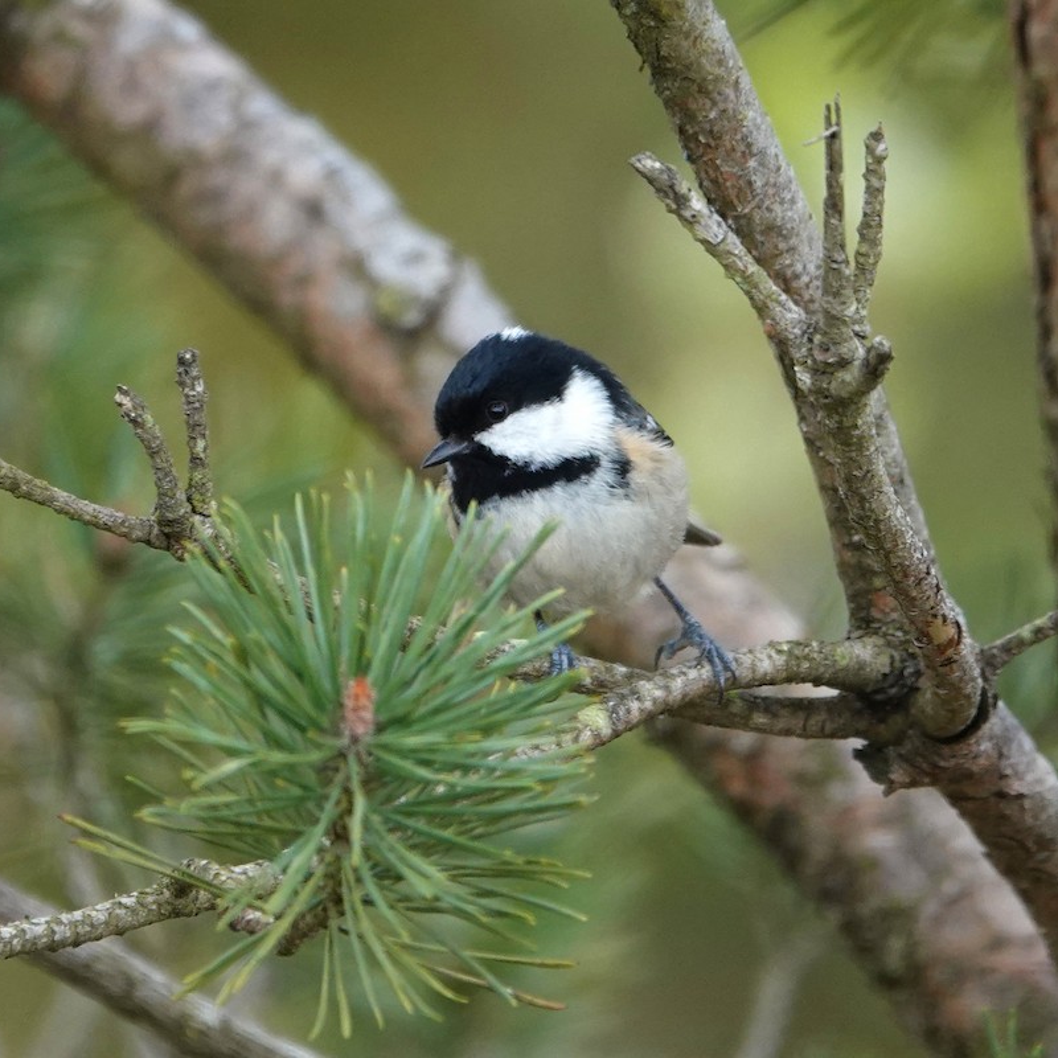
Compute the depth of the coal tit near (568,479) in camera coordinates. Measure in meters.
0.492 m.

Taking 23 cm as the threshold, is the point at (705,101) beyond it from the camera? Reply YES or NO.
YES.

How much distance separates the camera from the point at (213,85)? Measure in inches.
22.1 in.

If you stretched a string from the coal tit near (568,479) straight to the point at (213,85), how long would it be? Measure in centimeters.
14.6 cm.

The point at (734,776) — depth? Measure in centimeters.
48.9 cm.

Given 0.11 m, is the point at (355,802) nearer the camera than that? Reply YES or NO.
NO.

